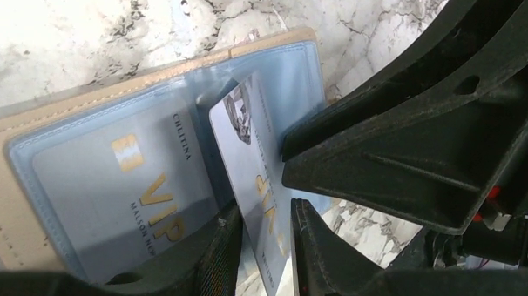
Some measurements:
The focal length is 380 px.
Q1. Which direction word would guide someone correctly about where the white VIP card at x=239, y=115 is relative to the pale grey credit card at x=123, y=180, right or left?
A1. right

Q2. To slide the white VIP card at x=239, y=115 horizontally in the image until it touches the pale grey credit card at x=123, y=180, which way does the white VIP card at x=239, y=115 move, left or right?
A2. left

